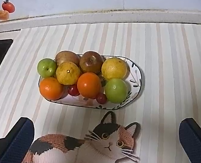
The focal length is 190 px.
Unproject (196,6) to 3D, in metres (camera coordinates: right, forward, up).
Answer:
(0.313, 0.511, 0.241)

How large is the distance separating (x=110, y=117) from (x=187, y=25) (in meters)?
0.403

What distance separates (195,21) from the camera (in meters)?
0.548

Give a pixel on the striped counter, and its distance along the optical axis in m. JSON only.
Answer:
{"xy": [181, 74], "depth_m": 0.464}

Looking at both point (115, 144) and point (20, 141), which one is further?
point (115, 144)

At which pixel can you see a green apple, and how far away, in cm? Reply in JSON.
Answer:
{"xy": [115, 90], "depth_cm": 40.9}

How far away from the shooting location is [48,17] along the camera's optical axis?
64.2 cm

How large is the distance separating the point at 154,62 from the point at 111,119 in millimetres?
201

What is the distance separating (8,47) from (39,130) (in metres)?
0.385

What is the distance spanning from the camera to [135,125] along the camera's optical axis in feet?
1.360

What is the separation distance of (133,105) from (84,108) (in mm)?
120

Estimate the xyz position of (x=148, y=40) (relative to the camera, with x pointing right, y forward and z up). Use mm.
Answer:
(147, 549, 126)

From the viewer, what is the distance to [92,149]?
0.401 m

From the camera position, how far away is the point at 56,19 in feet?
2.115

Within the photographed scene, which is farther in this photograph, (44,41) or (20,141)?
(44,41)

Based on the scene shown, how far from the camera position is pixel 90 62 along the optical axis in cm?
45.9

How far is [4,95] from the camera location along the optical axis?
52.8cm

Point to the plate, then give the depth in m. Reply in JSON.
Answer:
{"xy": [135, 77], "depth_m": 0.460}

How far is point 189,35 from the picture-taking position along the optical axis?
531 mm

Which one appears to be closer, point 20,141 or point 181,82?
point 20,141
